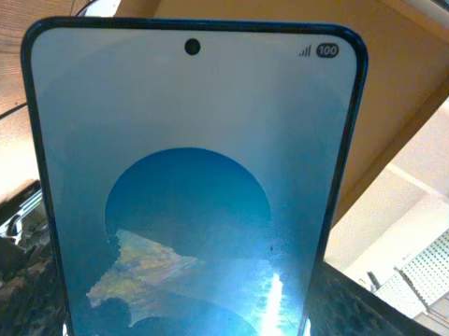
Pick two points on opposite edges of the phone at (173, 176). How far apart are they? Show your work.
Physical size ≈ 7.5 cm
Endpoints: (40, 176), (340, 178)
Size in the image = sqrt((340 - 40)^2 + (178 - 176)^2) = 300 px
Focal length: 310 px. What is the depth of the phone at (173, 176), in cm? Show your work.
Distance = focal length * physical size / size in the image = 310 * 7.5 / 300 = 7.8 cm
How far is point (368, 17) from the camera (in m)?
0.766
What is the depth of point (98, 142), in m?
0.073
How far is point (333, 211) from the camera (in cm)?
8.0
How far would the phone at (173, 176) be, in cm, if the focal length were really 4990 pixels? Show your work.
Distance = focal length * physical size / size in the image = 4990 * 7.5 / 300 = 124.8 cm
